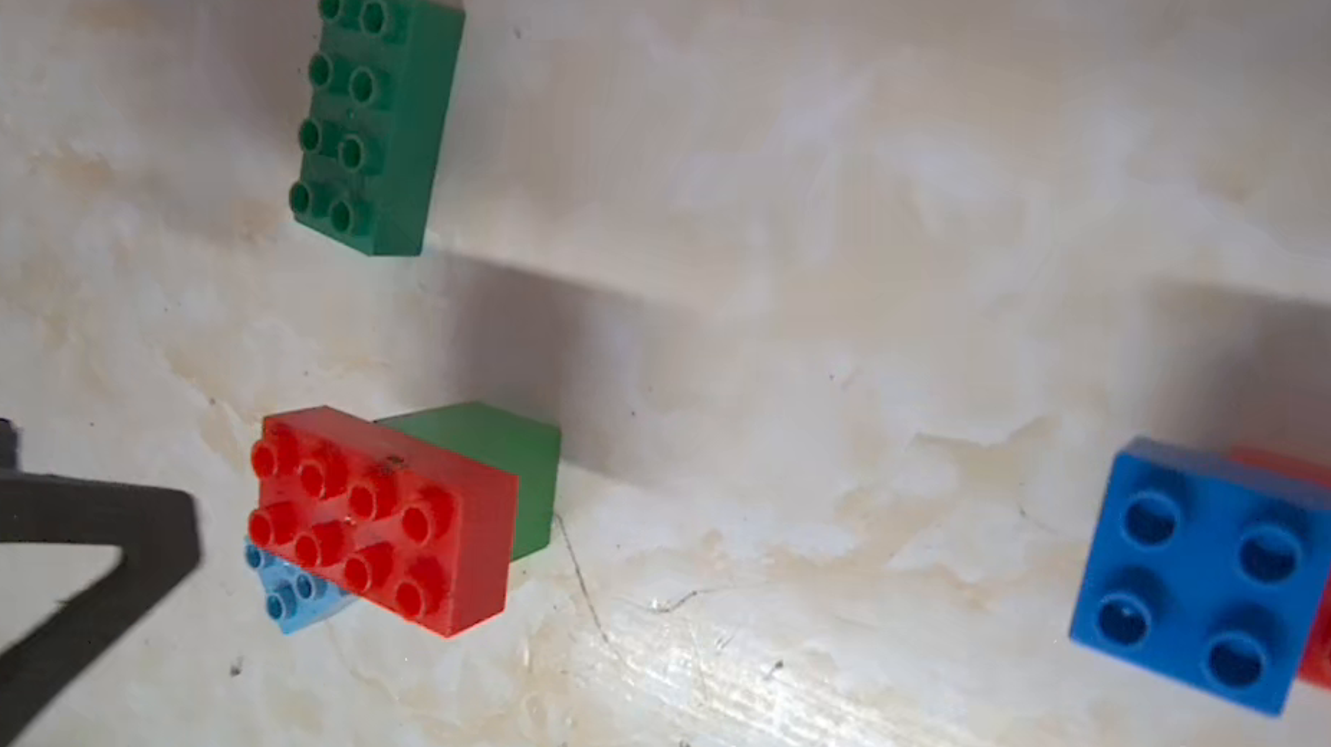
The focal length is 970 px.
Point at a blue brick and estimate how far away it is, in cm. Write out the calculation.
Pixel: (1213, 539)
Opposite edges: (1170, 676), (1239, 465)
Size in the image = sqrt((1239 - 1170)^2 + (676 - 465)^2) = 222 px
Physical size ≈ 3.3 cm
Depth = focal length * physical size / size in the image = 970 * 3.3 / 222 = 14.4 cm
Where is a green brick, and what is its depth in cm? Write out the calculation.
Pixel: (390, 42)
Opposite edges: (311, 106), (441, 130)
Size in the image = sqrt((441 - 311)^2 + (130 - 106)^2) = 132 px
Physical size ≈ 3.6 cm
Depth = focal length * physical size / size in the image = 970 * 3.6 / 132 = 26.5 cm
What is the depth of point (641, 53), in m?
0.233
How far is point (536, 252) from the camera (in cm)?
25.7
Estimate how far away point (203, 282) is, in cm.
32.6
